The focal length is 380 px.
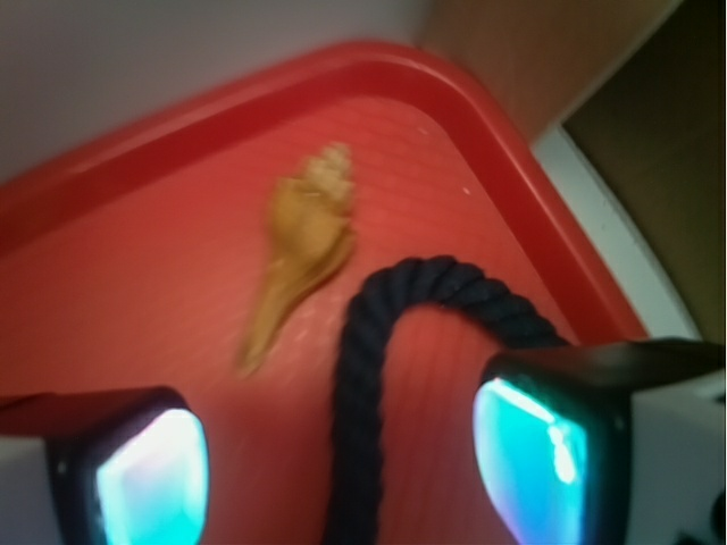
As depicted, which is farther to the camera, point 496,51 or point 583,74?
point 496,51

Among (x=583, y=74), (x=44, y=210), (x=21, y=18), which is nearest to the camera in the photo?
(x=21, y=18)

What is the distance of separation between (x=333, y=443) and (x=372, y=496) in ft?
0.07

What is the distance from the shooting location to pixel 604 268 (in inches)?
5.37

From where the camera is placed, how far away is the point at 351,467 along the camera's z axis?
123 millimetres

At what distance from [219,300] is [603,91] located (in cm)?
18.2

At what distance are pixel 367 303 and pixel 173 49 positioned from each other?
113 millimetres

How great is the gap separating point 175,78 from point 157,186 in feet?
0.14

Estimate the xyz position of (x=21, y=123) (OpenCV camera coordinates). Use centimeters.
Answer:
(-11.2, -5.3, 11.7)

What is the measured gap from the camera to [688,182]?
5.41 inches

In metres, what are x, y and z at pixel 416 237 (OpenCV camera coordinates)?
(0.029, -0.016, 0.151)

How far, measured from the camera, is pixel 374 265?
0.482 feet

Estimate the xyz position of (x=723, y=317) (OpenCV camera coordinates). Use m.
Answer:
(0.165, 0.017, 0.146)

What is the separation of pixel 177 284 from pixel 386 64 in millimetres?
123

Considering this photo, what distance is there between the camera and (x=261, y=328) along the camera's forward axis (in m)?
0.14

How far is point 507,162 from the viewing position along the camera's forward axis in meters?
0.15

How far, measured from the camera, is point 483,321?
141mm

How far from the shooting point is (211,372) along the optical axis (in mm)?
134

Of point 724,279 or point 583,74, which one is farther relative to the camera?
point 724,279

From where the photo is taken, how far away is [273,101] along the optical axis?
0.492 feet

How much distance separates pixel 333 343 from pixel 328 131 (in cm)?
8.9

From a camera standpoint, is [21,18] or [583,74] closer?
[21,18]

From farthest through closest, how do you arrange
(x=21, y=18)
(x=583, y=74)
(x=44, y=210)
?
(x=44, y=210), (x=583, y=74), (x=21, y=18)
